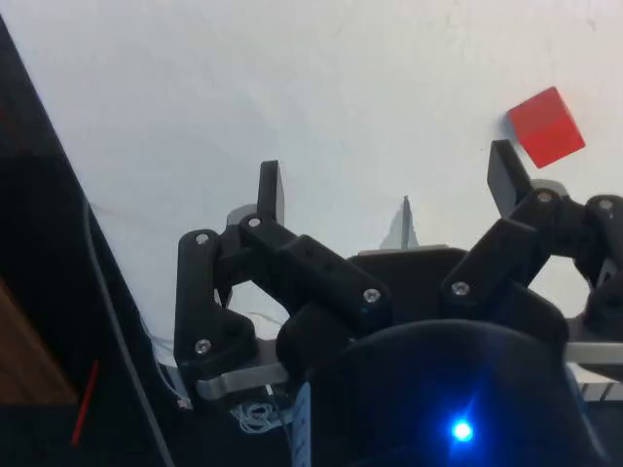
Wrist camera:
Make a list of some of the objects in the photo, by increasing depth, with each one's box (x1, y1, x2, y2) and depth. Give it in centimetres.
- red cube: [508, 87, 585, 168]; 56.4 cm
- coiled white cable: [231, 402, 292, 435]; 107.5 cm
- red stick: [71, 360, 98, 447]; 117.6 cm

